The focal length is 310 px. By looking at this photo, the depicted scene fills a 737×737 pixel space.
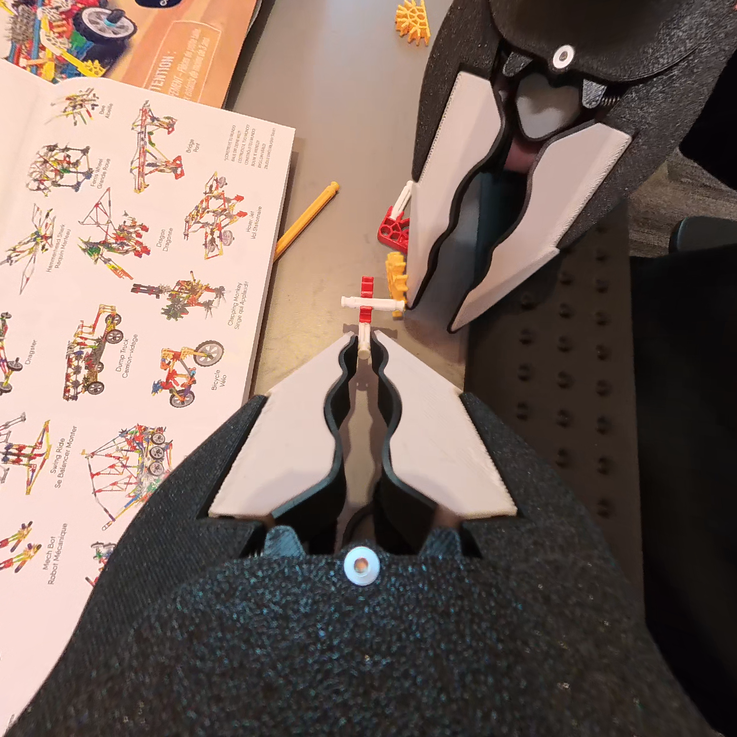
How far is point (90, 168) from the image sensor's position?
167 mm

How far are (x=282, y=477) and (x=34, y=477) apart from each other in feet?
0.495

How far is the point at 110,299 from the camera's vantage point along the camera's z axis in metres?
0.156

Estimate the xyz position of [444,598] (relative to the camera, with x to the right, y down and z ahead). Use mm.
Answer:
(12, 35, 47)

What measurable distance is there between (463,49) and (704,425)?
0.230 meters

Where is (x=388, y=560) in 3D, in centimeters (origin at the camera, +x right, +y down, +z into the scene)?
(0.3, 3.2, 5.2)

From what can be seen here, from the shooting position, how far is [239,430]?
0.082 metres

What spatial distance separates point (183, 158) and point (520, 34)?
172mm

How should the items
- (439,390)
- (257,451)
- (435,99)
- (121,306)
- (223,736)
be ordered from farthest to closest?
(121,306) > (435,99) > (439,390) > (257,451) > (223,736)

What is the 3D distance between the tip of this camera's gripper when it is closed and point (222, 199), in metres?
0.118

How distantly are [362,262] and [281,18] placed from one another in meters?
0.201

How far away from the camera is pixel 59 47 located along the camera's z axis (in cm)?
19.5

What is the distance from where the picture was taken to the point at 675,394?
0.645ft

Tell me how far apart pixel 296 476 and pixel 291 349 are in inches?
4.63

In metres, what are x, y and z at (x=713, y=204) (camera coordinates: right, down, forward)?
(1.452, -0.690, 1.301)

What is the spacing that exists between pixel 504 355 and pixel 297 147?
0.623ft

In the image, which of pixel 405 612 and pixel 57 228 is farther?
pixel 57 228

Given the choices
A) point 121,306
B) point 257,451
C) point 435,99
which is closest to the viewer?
point 257,451

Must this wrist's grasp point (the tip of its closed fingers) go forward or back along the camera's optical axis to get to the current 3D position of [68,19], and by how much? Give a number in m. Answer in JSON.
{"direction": "forward", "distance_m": 0.046}

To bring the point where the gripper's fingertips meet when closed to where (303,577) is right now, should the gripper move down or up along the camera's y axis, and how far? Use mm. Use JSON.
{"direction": "down", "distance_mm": 49}

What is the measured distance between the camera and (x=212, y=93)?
0.193 meters

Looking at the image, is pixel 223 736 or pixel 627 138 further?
pixel 627 138

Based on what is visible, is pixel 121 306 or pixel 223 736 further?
pixel 121 306

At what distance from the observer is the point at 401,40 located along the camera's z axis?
0.235 metres

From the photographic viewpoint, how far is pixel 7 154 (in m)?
0.168

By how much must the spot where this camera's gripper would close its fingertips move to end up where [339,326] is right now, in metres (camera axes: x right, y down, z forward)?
(-0.017, -0.010, 0.033)

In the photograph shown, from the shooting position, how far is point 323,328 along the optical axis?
0.184 m
